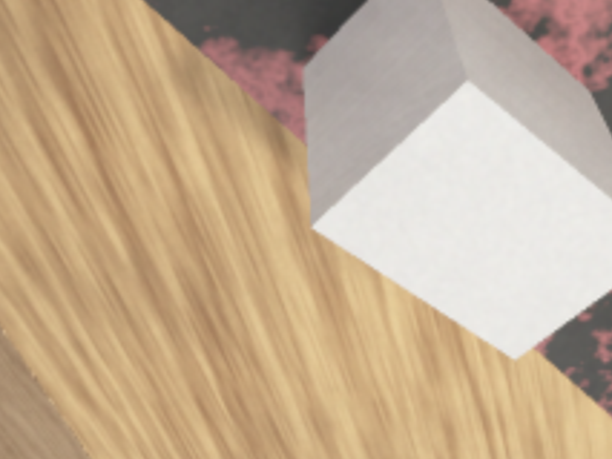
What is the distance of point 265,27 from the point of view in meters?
0.247

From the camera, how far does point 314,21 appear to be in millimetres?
247

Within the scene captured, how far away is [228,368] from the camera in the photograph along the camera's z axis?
1.074ft

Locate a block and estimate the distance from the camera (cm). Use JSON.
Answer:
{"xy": [469, 162], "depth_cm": 19.2}

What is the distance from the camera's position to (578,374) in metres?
0.334

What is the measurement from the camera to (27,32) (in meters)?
0.248
